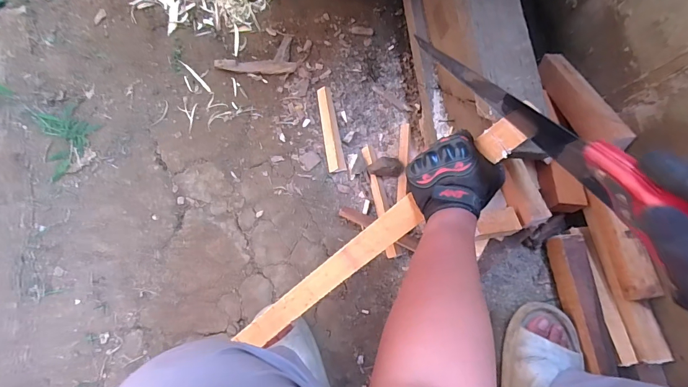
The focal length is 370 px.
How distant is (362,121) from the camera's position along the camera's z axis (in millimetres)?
755

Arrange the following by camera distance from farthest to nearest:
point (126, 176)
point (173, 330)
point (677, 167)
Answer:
1. point (126, 176)
2. point (173, 330)
3. point (677, 167)

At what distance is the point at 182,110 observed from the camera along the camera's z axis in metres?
0.774

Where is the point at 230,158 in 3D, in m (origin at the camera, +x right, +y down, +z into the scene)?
(-0.232, -0.072, 0.749)

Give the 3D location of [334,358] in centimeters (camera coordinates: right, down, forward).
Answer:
(-1.7, 29.9, 66.4)

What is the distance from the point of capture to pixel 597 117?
608 mm

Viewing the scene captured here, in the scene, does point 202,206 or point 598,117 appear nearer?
point 598,117

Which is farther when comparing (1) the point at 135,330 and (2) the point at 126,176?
(2) the point at 126,176

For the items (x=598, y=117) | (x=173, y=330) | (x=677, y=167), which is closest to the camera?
(x=677, y=167)

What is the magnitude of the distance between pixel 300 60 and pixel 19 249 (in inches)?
26.35

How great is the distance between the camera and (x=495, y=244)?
66.8 centimetres

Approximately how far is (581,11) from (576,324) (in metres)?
0.563

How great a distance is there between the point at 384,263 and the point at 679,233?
1.631 feet

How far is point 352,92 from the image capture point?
770 millimetres

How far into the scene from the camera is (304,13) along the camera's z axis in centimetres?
78.9

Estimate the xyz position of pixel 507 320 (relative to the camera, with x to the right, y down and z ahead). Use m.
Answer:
(0.301, 0.234, 0.672)

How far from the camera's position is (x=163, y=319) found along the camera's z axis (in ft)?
2.229

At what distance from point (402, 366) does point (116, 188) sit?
708 mm

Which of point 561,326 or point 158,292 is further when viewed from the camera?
point 158,292

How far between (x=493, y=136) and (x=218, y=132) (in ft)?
1.760

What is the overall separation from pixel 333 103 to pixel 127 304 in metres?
0.552

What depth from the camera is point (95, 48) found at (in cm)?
79.0

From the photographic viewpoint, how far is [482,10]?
55.7cm
